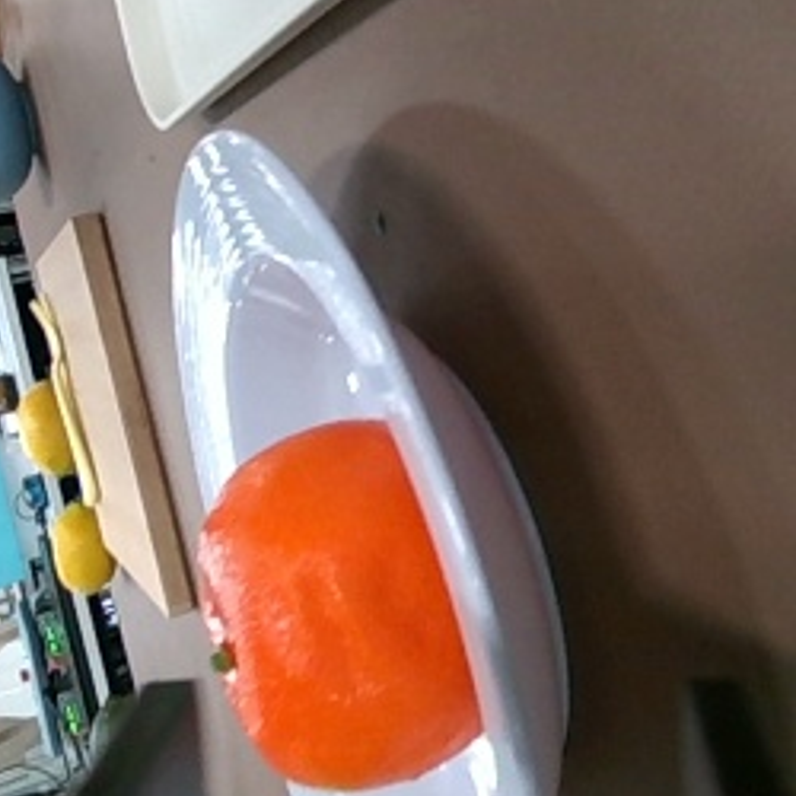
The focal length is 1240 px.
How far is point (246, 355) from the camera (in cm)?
32.7
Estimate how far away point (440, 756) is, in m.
0.236
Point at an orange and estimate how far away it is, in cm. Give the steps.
Location: (332, 603)
Edge pixels: (282, 439), (381, 785)
Size in the image = √((381 − 282)² + (785 − 439)²) = 360 px
Actual size ≈ 6.9 cm
Depth = focal length × actual size ÷ size in the image = 1240 × 6.9 ÷ 360 = 23.8 cm
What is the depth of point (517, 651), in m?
0.198
